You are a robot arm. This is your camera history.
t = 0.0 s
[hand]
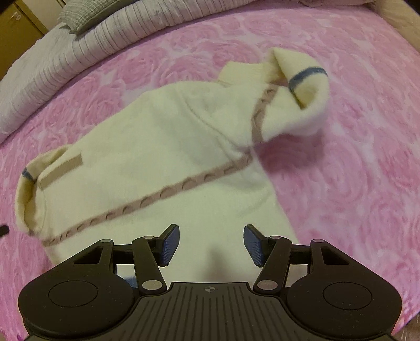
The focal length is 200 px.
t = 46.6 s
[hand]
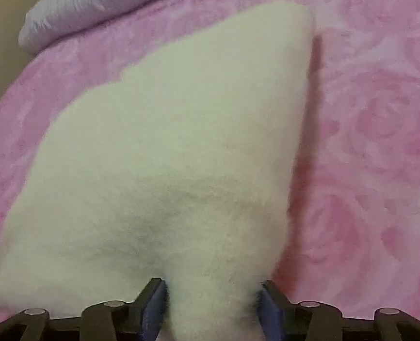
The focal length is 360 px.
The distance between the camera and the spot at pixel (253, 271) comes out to 0.125 m.
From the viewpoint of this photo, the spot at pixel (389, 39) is 0.295 m away.
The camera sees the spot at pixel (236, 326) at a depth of 0.118 m.
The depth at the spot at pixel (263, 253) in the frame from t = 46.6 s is 0.130 m.
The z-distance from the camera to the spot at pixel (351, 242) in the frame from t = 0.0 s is 0.209 m.
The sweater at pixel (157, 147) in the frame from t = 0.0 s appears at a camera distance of 0.278 m.
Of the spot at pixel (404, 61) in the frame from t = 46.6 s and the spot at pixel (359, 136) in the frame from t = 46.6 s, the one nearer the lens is the spot at pixel (359, 136) in the frame from t = 46.6 s.
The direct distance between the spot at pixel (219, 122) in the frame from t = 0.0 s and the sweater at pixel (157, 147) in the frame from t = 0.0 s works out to 0.103 m.
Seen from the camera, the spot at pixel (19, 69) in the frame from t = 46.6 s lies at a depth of 1.743 m.
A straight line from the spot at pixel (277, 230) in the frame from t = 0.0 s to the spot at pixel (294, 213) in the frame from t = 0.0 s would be 0.033 m long.
